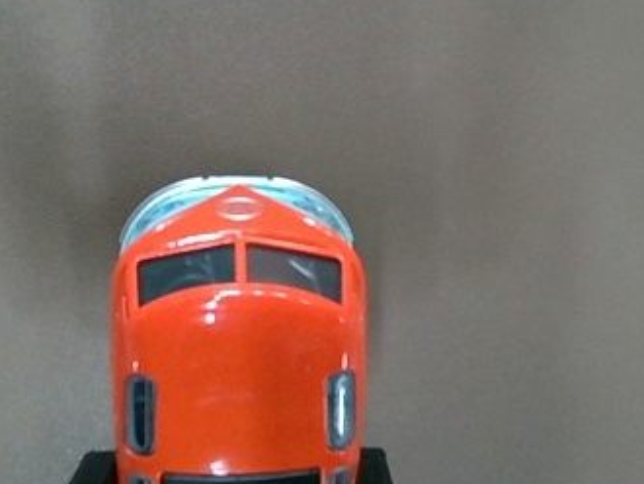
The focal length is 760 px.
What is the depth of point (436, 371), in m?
0.178
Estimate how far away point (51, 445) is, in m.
0.172
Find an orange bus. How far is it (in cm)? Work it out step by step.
Location: (241, 303)
Edge pixels: (116, 419), (362, 419)
Size in pixels = 362 - 116 = 246 px
True size ≈ 4.3 cm
Depth = focal length * true size / size in pixels = 760 * 4.3 / 246 = 13.3 cm
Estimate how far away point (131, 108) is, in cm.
15.9
